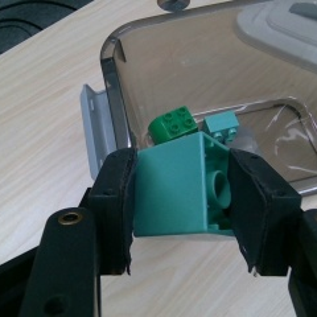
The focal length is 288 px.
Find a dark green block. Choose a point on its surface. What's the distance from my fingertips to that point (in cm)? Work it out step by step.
Where the fingertips would meet: at (182, 177), depth: about 11.4 cm
Dark green block: at (173, 123), depth: about 30.3 cm
Ahead = object depth - fingertip depth = 30.3 - 11.4 = 18.9 cm
Right of the fingertips: about 0.7 cm
Down from the fingertips: about -4.4 cm
Total distance = sqrt(ahead^2 + right^2 + down^2) = sqrt(18.9^2 + 0.7^2 + (-4.4)^2) = 19.4 cm
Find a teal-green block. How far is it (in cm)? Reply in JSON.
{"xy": [179, 192], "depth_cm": 9.0}
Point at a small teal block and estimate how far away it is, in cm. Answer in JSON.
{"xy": [221, 123], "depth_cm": 29.2}
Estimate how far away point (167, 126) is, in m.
0.306
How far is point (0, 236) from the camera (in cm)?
28.8
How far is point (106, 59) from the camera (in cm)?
21.3
